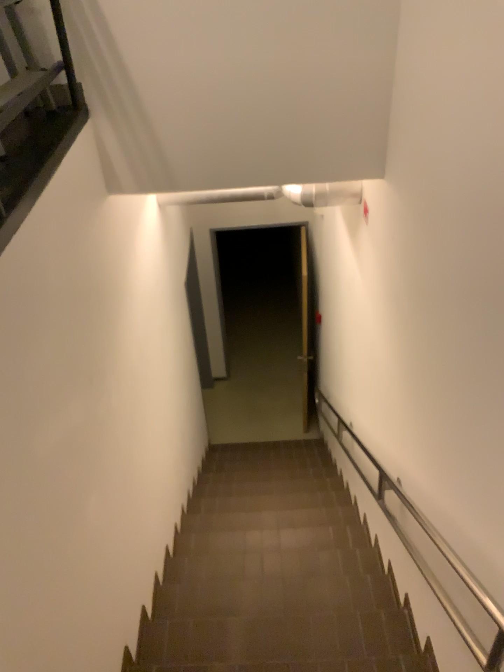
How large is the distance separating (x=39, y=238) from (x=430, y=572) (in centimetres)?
176

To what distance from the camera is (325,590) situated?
2.70m

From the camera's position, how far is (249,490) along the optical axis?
4230 millimetres

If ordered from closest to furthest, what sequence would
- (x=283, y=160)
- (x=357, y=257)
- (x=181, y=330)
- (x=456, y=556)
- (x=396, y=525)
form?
(x=456, y=556)
(x=283, y=160)
(x=396, y=525)
(x=357, y=257)
(x=181, y=330)

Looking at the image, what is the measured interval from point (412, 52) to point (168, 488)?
8.50ft

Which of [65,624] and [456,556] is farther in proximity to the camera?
[456,556]

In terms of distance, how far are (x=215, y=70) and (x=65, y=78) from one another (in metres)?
0.55

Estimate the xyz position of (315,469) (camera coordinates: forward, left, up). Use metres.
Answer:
(4.73, -0.54, -1.18)

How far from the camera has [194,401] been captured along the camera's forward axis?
483 cm

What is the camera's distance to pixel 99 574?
1.95 metres

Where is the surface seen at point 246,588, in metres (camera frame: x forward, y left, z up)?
(2.77, 0.02, -1.27)

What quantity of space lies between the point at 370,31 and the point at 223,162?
0.75 metres

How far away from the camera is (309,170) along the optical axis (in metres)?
2.40

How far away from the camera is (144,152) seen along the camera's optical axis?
7.75 ft

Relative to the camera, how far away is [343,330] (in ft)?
12.8

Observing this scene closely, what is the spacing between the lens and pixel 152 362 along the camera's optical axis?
324cm

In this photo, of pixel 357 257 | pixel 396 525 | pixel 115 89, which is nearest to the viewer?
pixel 115 89

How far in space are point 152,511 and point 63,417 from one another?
1369 millimetres

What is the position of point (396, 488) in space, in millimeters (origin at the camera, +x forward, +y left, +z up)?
(2559, -659, -723)

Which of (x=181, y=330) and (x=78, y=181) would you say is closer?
(x=78, y=181)

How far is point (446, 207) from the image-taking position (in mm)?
1658

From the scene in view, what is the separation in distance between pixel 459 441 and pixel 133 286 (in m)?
1.81

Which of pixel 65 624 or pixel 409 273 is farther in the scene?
pixel 409 273
